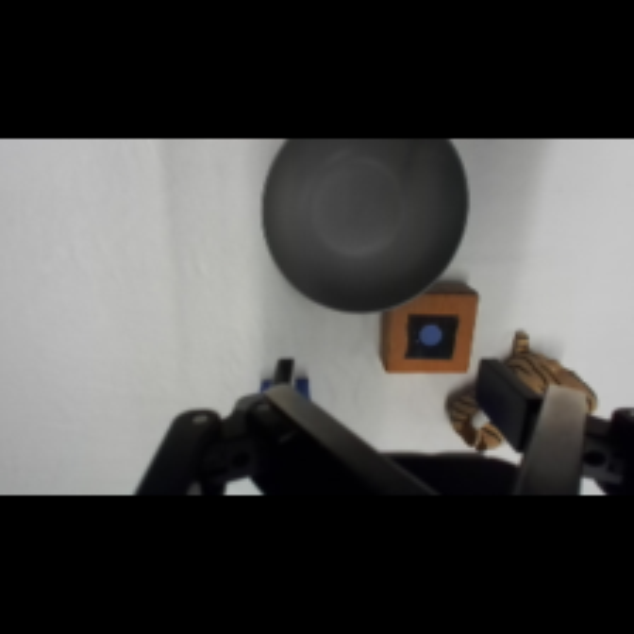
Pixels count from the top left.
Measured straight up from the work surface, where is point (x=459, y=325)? Approximately 37 mm
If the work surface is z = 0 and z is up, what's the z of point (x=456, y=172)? Approximately 53 mm
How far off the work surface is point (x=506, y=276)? Approximately 0 mm
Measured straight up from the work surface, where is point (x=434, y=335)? Approximately 37 mm
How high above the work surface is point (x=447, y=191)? Approximately 40 mm
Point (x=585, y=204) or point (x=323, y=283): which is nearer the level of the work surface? Point (x=585, y=204)
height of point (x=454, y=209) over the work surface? Approximately 49 mm
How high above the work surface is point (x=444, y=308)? Approximately 37 mm
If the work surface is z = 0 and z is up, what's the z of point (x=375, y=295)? Approximately 45 mm
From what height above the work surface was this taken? Approximately 376 mm
